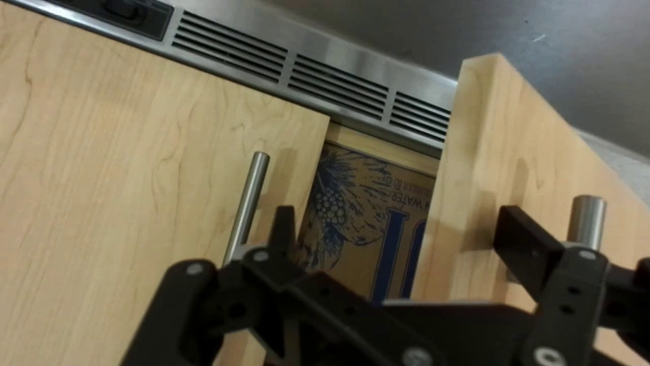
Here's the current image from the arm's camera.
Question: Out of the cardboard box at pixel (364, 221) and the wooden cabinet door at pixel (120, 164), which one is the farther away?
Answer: the cardboard box

